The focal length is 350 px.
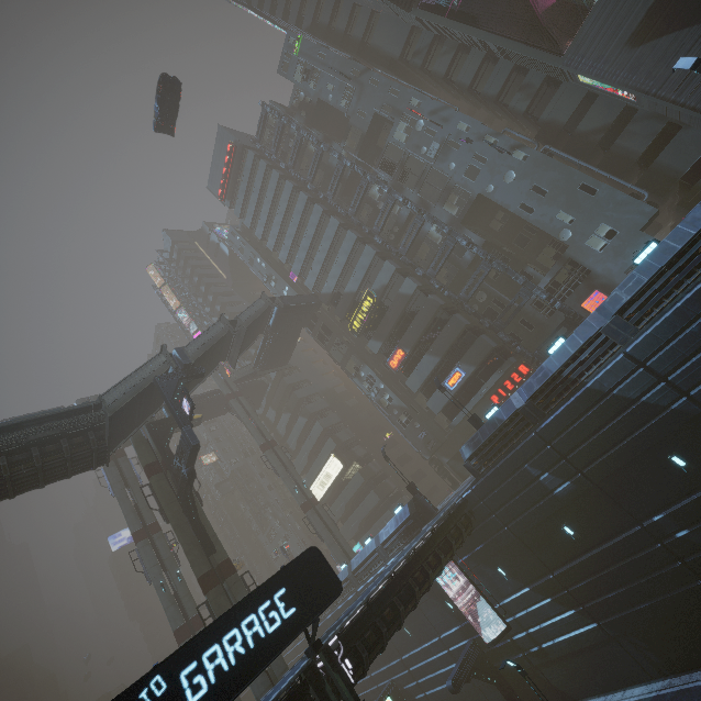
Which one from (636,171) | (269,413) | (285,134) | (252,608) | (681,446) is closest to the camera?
(252,608)

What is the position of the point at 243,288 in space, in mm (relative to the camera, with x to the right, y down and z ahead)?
(-20829, -12090, 68373)

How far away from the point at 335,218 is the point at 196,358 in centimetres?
2149

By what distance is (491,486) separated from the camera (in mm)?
21627

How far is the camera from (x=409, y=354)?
117 feet

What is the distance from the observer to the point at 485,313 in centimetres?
3281

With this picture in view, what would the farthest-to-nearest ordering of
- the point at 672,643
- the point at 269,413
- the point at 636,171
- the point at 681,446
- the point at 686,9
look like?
the point at 269,413 → the point at 636,171 → the point at 686,9 → the point at 672,643 → the point at 681,446

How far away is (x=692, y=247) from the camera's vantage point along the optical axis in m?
14.5

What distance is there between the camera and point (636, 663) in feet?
59.7

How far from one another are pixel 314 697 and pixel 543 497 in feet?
48.5

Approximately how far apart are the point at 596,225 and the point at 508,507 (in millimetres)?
21216

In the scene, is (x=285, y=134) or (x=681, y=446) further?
(x=285, y=134)

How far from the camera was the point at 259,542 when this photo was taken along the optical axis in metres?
73.9

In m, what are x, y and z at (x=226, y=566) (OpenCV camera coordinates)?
(-8.23, 14.37, 23.41)

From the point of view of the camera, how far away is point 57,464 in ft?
66.2

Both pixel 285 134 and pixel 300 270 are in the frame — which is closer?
pixel 300 270

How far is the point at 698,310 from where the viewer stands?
14.3 m

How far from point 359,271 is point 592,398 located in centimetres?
2563

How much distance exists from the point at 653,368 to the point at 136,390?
29762 millimetres

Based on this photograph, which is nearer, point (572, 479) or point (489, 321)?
point (572, 479)

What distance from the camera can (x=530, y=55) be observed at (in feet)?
84.1

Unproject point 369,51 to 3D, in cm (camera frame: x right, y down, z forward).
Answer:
(205, -3194, 3749)

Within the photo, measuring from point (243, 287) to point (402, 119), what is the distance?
4394 centimetres
